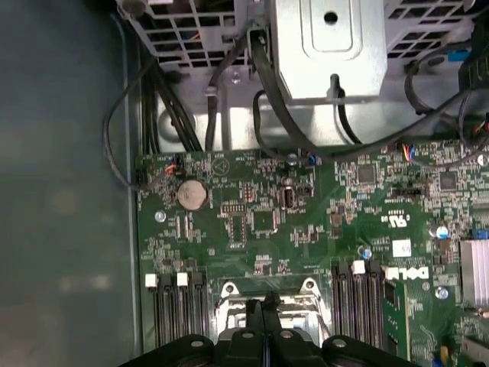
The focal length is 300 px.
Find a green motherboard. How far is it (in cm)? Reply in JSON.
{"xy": [355, 240], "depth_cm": 21.5}
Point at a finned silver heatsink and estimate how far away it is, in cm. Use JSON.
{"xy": [474, 251], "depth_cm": 20.2}
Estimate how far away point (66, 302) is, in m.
0.131
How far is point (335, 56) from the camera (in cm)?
13.4
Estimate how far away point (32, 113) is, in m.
0.118
